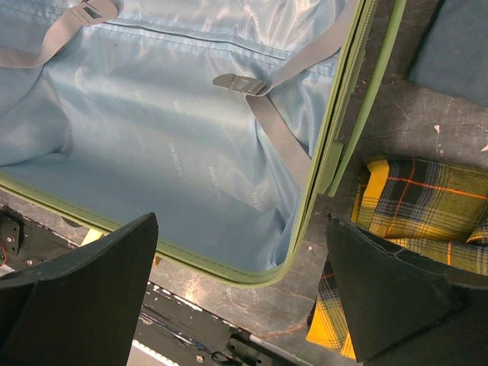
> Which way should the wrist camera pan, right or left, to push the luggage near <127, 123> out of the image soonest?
right
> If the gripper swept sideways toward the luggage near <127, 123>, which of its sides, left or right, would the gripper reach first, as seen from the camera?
right
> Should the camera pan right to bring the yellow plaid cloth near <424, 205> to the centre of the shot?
yes
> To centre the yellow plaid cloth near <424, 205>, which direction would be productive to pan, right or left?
right
